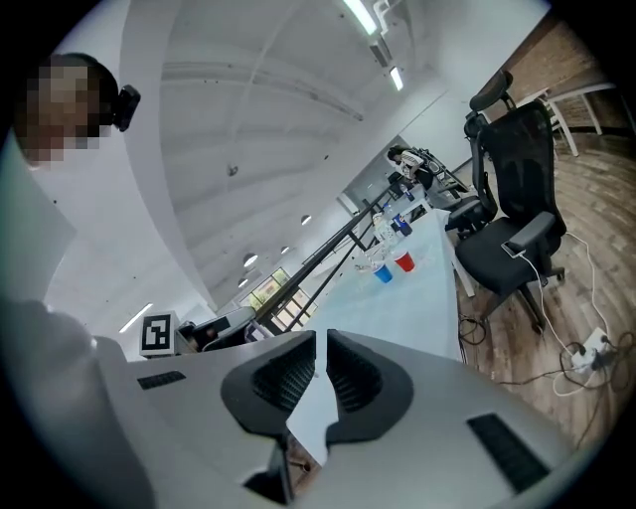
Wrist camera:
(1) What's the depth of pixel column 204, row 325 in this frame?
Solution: Maybe 0.2 m.
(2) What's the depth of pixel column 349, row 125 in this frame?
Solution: Maybe 4.2 m.
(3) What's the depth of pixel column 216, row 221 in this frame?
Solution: Maybe 3.6 m.
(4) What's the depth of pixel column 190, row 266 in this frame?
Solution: Maybe 1.9 m.
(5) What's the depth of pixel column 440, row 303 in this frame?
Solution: Maybe 0.3 m.
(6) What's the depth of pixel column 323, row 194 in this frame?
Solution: Maybe 5.9 m.
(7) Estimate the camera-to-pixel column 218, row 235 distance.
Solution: Around 4.1 m.
